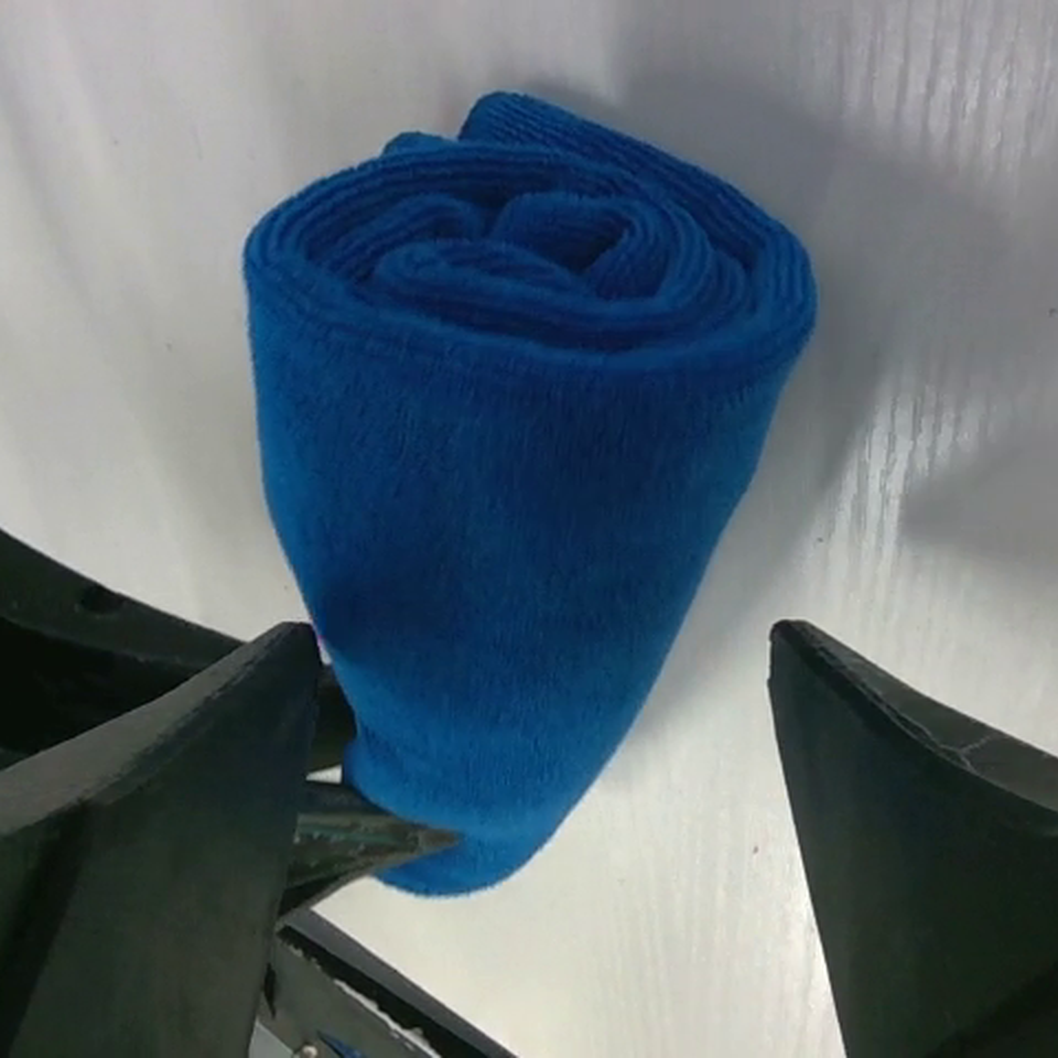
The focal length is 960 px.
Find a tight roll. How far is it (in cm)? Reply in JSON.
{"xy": [525, 488], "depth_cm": 12.6}
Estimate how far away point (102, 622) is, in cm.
19.7
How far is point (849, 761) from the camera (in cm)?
11.0
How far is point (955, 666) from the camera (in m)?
0.164
